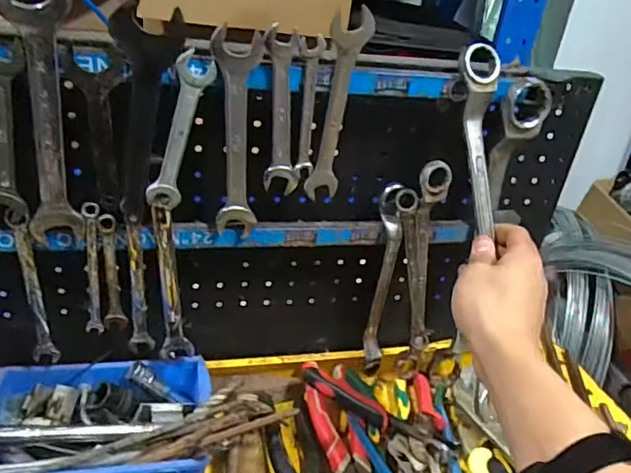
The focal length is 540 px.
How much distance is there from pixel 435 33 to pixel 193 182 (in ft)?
2.65

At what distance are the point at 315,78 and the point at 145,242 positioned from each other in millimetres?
205

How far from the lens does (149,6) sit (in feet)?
3.16

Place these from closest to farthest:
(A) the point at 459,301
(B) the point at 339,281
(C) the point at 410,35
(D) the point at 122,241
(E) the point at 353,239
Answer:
(A) the point at 459,301 → (D) the point at 122,241 → (E) the point at 353,239 → (B) the point at 339,281 → (C) the point at 410,35

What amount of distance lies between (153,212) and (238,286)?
13.9 centimetres

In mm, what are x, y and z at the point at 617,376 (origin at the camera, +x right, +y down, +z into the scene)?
(625, 290, 1111)

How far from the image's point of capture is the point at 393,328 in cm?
62.6

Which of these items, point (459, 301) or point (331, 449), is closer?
point (459, 301)

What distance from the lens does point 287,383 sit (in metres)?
0.61

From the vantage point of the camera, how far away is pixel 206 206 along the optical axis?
18.97 inches

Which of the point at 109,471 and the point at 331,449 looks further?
the point at 331,449

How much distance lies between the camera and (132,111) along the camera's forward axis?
41.2 centimetres

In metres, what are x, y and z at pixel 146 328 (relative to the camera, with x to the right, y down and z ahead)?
(-0.166, 0.090, 0.527)

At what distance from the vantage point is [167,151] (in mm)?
427

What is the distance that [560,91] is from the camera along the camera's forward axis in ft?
1.62

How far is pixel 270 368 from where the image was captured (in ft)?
2.03

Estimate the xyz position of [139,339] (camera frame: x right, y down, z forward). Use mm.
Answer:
(-173, 101, 530)

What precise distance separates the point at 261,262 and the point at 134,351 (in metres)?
0.15

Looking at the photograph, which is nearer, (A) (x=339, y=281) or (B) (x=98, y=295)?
(B) (x=98, y=295)

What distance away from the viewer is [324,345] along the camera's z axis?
2.057 ft

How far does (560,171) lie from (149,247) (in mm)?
436

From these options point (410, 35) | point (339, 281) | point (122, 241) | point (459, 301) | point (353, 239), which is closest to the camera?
point (459, 301)

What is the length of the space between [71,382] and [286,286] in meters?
0.23
